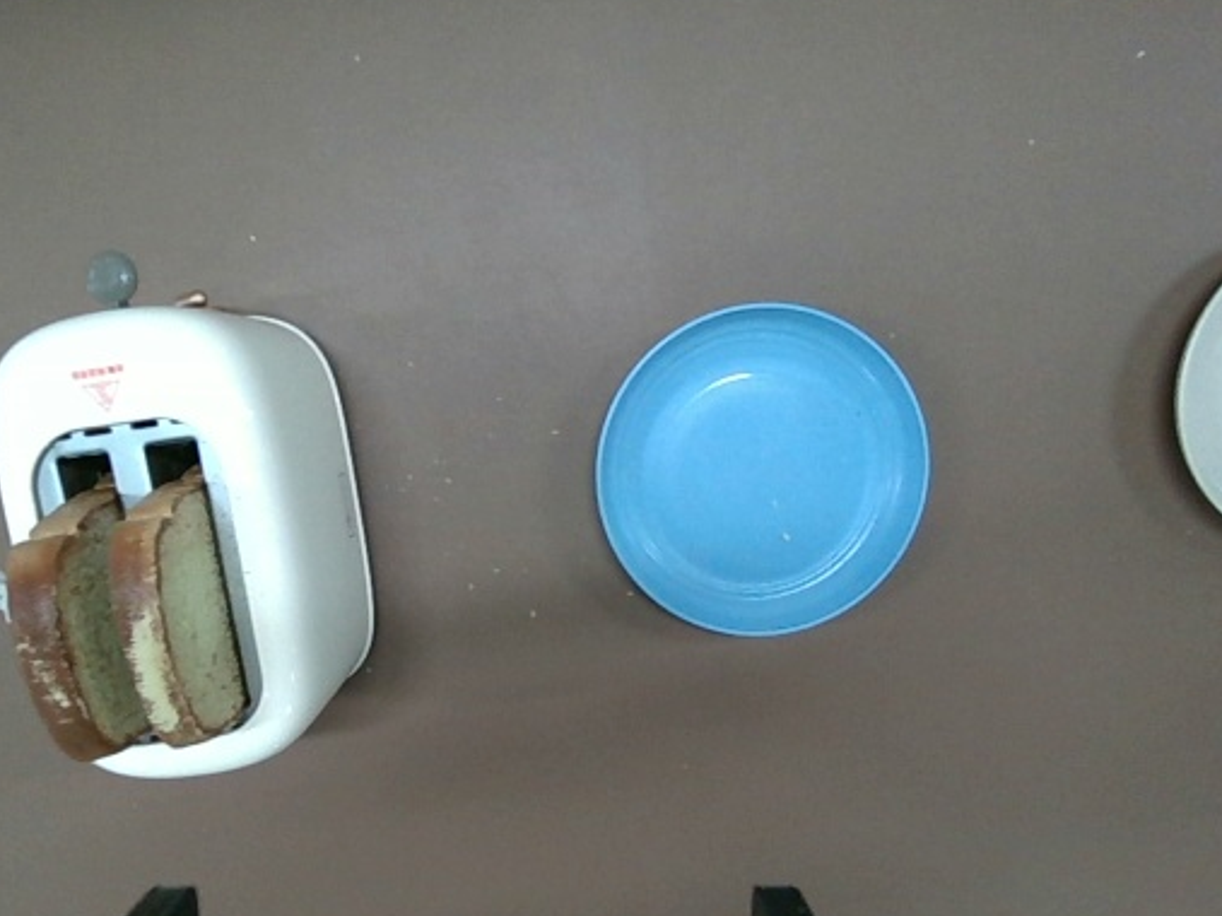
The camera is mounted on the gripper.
Between the brown crust at (34, 565) and the blue plate, the one lying at greater depth is the blue plate.
Straight-line distance, the blue plate at (762, 468) to the brown crust at (34, 565): 40 cm.
Width-wise, the blue plate comes in at 20 cm.
